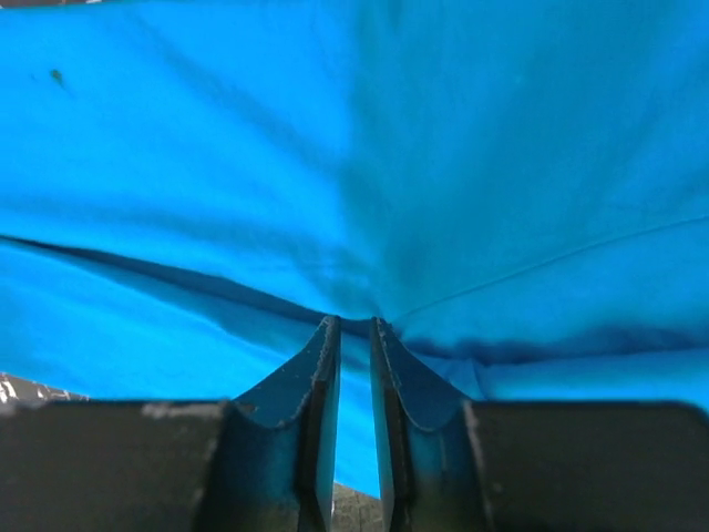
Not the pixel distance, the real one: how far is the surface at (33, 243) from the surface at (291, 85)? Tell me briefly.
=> roughly 19.0 cm
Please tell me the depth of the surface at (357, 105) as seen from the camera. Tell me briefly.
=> Somewhere near 13.9 cm.
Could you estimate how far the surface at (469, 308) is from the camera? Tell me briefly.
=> 15.4 cm, roughly.
